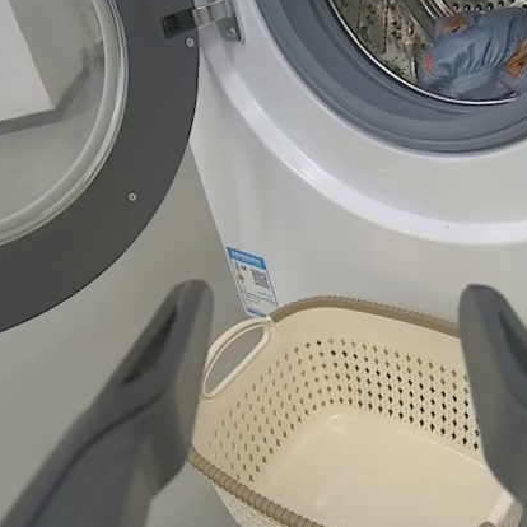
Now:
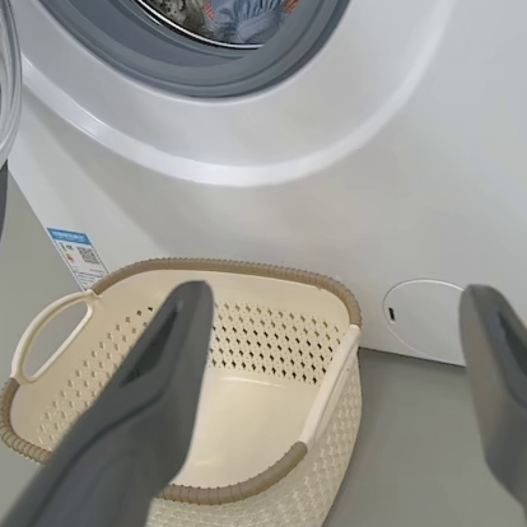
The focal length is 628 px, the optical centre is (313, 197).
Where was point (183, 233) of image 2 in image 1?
[364, 274]
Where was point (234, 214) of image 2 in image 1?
[425, 265]
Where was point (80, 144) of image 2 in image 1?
[280, 174]
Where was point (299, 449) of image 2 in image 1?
out of view
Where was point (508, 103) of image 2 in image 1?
out of view
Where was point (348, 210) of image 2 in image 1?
out of view
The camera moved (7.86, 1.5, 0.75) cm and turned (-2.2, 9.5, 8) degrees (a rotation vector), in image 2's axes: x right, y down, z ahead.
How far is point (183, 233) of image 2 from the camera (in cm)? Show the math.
Same point in image 1: (364, 274)
Lens distortion: small
With the camera's turn undone = (364, 274) rotated by (2.2, -9.5, -8) degrees = (268, 249)
Parallax in x = 268 - 183 = 85 px
Pixels from centre = 268 - 313 = -45 px
Depth = (focal length * move right - pixels from centre * move ahead) / parallax = (628 * 7.86 - (-45) * 0.75) / 85 = (4936.08 - (-33.75)) / 85 = 4969.83 / 85 = 58.5 cm
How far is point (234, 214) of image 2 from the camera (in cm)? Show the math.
Same point in image 1: (425, 265)
Lens distortion: small
With the camera's turn undone = (425, 265) rotated by (2.2, -9.5, -8) degrees = (326, 231)
Parallax in x = 326 - 234 = 92 px
Pixels from centre = 326 - 313 = 13 px
Depth = (focal length * move right - pixels from centre * move ahead) / parallax = (628 * 7.86 - 13 * 0.75) / 92 = (4936.08 - 9.75) / 92 = 4926.33 / 92 = 53.5 cm
